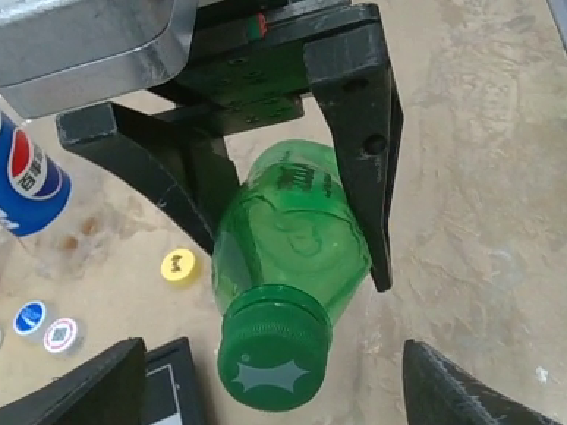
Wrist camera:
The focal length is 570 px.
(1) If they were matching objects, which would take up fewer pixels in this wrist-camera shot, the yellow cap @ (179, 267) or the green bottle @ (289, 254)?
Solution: The yellow cap
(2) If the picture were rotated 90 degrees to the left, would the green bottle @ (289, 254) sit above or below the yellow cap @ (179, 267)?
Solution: Above
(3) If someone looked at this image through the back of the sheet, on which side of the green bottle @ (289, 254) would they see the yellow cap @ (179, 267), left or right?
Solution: Right
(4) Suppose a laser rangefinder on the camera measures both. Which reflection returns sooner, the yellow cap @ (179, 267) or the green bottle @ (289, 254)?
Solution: The green bottle
